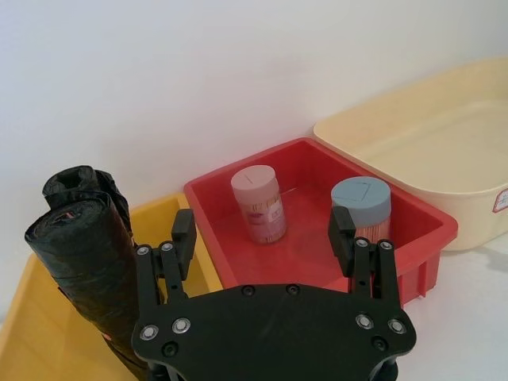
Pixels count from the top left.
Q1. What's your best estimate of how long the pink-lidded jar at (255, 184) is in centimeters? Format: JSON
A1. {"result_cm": 9.2}

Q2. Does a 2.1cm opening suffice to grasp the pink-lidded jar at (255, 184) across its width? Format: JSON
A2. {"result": false}

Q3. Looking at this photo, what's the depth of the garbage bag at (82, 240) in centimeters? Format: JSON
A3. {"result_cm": 17.4}

